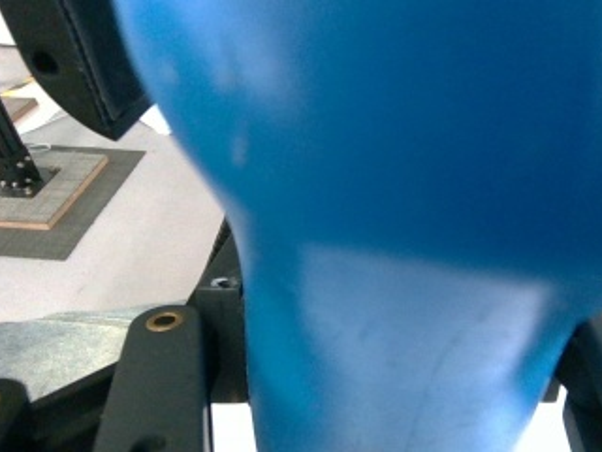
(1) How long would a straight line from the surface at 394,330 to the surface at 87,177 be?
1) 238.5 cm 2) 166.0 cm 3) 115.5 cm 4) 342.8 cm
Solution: 2)
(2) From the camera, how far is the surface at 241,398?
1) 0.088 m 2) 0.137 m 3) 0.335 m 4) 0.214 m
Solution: 1)
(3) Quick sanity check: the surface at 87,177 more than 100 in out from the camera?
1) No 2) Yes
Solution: 1)
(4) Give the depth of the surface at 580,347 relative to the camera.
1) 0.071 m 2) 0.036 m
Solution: 1)
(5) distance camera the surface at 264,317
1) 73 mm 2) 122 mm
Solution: 1)
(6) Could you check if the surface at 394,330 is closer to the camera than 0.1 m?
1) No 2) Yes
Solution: 2)
